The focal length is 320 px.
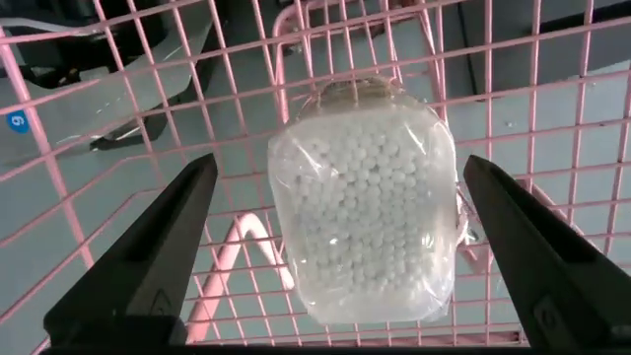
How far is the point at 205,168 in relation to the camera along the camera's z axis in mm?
120

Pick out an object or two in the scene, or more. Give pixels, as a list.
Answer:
- wrapped tub (363,202)

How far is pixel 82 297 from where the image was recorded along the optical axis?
0.07 m

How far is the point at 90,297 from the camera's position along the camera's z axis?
72 millimetres
